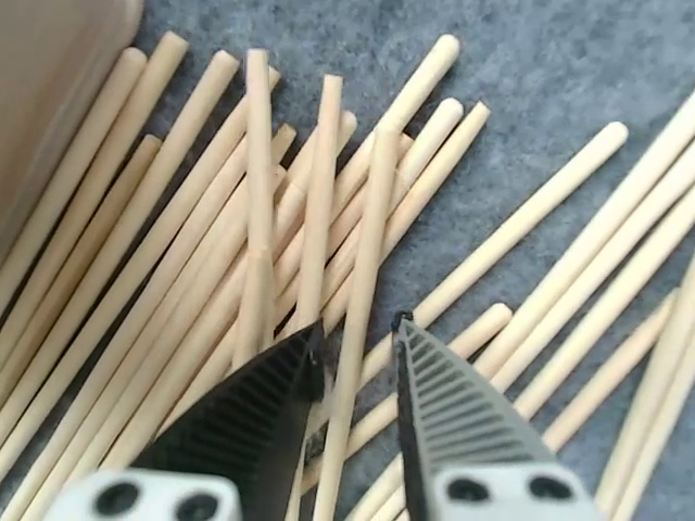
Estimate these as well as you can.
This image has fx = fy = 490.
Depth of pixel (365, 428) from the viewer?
approx. 0.137 m

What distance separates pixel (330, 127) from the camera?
approx. 0.111 m

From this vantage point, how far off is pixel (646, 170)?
approx. 0.110 m

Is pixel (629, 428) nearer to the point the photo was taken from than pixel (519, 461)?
no

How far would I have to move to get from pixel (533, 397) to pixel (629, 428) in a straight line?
approx. 0.027 m

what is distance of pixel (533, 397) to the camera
approx. 0.132 m

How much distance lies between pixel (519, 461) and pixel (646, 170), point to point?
approx. 0.072 m

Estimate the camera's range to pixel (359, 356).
approx. 0.131 m

